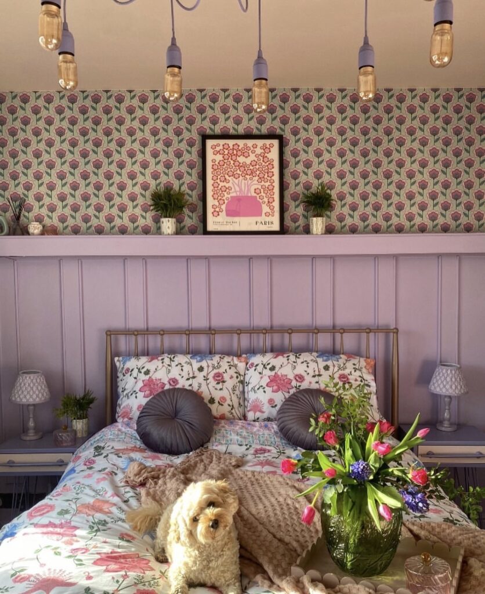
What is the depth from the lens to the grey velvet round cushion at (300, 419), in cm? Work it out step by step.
Edges: (306, 388), (306, 450)
Physical size across the line of sight: about 31.4 cm
Apparent size = 450 - 388 = 62 px
Focal length: about 550 px
Depth = focal length * physical size / apparent size = 550 * 31.4 / 62 = 278.5 cm
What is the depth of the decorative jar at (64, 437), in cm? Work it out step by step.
Edges: (53, 437), (75, 437)
Physical size across the line of sight: about 12.3 cm
Apparent size = 75 - 53 = 22 px
Depth = focal length * physical size / apparent size = 550 * 12.3 / 22 = 307.5 cm
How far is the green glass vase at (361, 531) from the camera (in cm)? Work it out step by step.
Edges: (361, 488), (361, 577)
Physical size across the line of sight: about 22.9 cm
Apparent size = 577 - 488 = 89 px
Depth = focal length * physical size / apparent size = 550 * 22.9 / 89 = 141.5 cm
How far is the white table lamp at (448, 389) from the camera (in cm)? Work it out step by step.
Edges: (441, 363), (454, 430)
Physical size across the line of sight: about 39.4 cm
Apparent size = sqrt((454 - 441)^2 + (430 - 363)^2) = 68 px
Depth = focal length * physical size / apparent size = 550 * 39.4 / 68 = 318.7 cm
